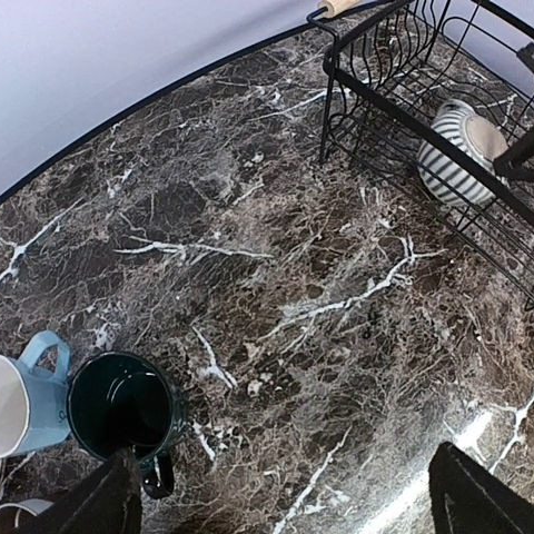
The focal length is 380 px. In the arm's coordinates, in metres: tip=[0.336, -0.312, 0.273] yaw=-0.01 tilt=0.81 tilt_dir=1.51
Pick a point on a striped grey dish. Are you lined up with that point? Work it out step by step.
Striped grey dish: at (458, 122)
Where the gripper would land if lowered straight down: (269, 433)
Gap right in the picture ≈ 0.180 m
Gap up in the picture ≈ 0.267 m
Picture right, in the arm's axes = (cos(yaw), sin(yaw)) = (cos(-0.01), sin(-0.01)) = (1.000, -0.010)
Picture up, in the arm's axes = (-sin(yaw), cos(yaw)) = (0.010, 1.000)
Move = gap right × picture right + gap up × picture up = 0.180 × (1.000, -0.010) + 0.267 × (0.010, 1.000) = (0.183, 0.265) m
Target = tip + move = (0.336, -0.312) + (0.183, 0.265) = (0.519, -0.047) m
Distance to move = √(0.183² + 0.265²) = 0.322 m
Lined up (within 0.02 m)? 0.322 ≥ 0.02, so no
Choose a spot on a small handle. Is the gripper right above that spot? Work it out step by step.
Small handle: at (46, 339)
Where the gripper would land if lowered straight down: (269, 433)
Gap right in the picture ≈ -0.177 m
Gap up in the picture ≈ 0.062 m
Picture right, in the arm's axes = (cos(yaw), sin(yaw)) = (cos(-0.01), sin(-0.01)) = (1.000, -0.010)
Picture up, in the arm's axes = (-sin(yaw), cos(yaw)) = (0.010, 1.000)
Move = gap right × picture right + gap up × picture up = -0.177 × (1.000, -0.010) + 0.062 × (0.010, 1.000) = (-0.176, 0.064) m
Target = tip + move = (0.336, -0.312) + (-0.176, 0.064) = (0.160, -0.248) m
Distance to move = √((-0.176)² + 0.064²) = 0.187 m
Lined up (within 0.02 m)? 0.187 ≥ 0.02, so no
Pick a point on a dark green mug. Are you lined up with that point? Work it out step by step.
Dark green mug: at (125, 405)
Where the gripper would land if lowered straight down: (269, 433)
Gap right in the picture ≈ -0.137 m
Gap up in the picture ≈ 0.021 m
Picture right, in the arm's axes = (cos(yaw), sin(yaw)) = (cos(-0.01), sin(-0.01)) = (1.000, -0.010)
Picture up, in the arm's axes = (-sin(yaw), cos(yaw)) = (0.010, 1.000)
Move = gap right × picture right + gap up × picture up = -0.137 × (1.000, -0.010) + 0.021 × (0.010, 1.000) = (-0.137, 0.022) m
Target = tip + move = (0.336, -0.312) + (-0.137, 0.022) = (0.199, -0.290) m
Distance to move = √((-0.137)² + 0.022²) = 0.139 m
Lined up (within 0.02 m)? 0.139 ≥ 0.02, so no
